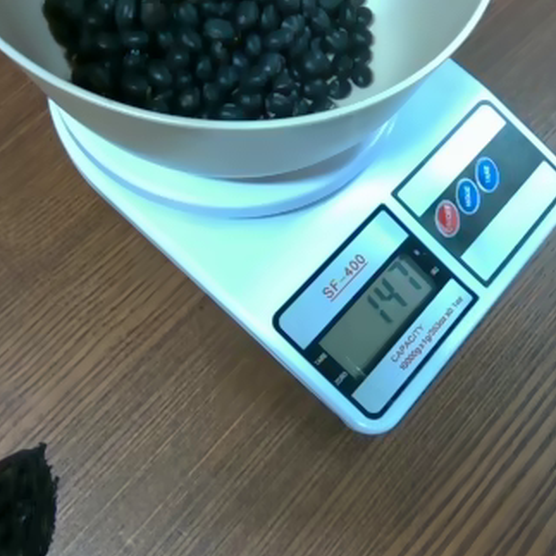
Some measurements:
**Question:** How far does the hand need to go straight ahead to be even with the scale at (343, 348)? (in cm) Format: JSON
**Answer:** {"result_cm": 11.1}

**Question:** Estimate the left/right move needed to align the gripper with the scale at (343, 348). (in cm) Format: JSON Positive means right.
**Answer:** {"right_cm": 0.7}

